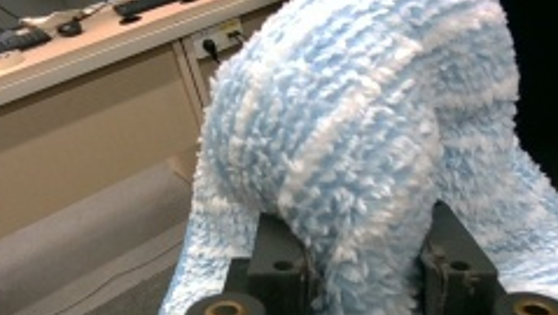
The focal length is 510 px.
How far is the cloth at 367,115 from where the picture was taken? 8.6 centimeters.
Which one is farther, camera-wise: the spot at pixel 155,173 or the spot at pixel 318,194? The spot at pixel 155,173.
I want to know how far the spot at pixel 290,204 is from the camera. 8.8 centimeters.
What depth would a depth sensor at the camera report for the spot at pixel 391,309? 8.5 centimeters.
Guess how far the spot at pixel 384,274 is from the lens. 8.4 centimeters.
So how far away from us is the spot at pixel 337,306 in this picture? 8.5 centimeters.
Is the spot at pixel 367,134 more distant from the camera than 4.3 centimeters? Yes.
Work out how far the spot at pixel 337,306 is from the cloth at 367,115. 3.3 centimeters.
